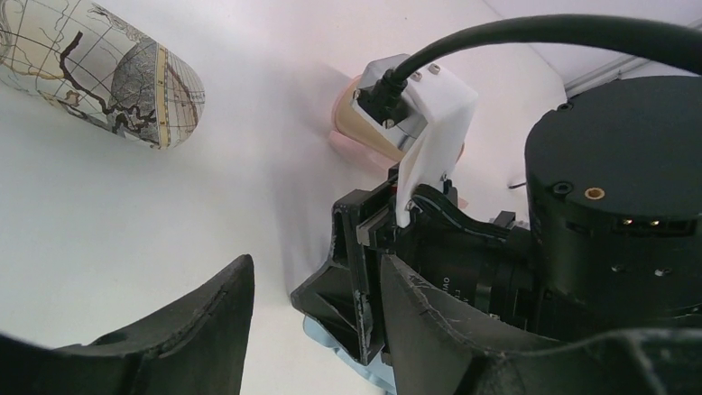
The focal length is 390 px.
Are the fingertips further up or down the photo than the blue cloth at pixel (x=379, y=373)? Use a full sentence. The fingertips are further up in the photo.
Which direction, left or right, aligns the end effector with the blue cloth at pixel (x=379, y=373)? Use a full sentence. With respect to the fingers, the blue cloth at pixel (x=379, y=373) is located on the right.
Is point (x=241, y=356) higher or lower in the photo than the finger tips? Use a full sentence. Point (x=241, y=356) is lower in the photo.
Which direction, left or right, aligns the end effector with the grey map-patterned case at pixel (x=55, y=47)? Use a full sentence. With respect to the fingers, the grey map-patterned case at pixel (x=55, y=47) is located on the left.
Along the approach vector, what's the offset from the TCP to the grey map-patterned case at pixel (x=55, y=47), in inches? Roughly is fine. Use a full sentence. Only counting the approach direction, the grey map-patterned case at pixel (x=55, y=47) is forward of the fingertip plane by 4 inches.
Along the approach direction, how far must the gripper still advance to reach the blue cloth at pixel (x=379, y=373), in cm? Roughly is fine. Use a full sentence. Counting only the direction the gripper points, the blue cloth at pixel (x=379, y=373) is ahead of the jaw tips by 2 centimeters.
